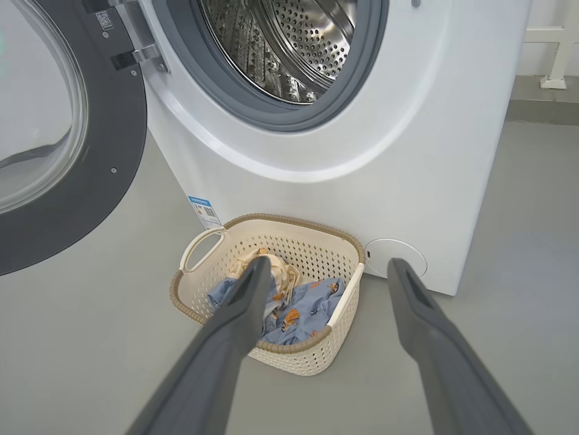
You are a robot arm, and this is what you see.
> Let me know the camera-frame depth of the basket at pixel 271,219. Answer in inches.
It's about 22.0 in away.
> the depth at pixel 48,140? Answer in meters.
Depth: 0.414 m.
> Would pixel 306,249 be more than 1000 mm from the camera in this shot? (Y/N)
N
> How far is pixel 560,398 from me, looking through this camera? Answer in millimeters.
Approximately 351 mm.
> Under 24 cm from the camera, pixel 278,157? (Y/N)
N
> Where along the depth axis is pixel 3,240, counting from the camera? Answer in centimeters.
40.2 cm.
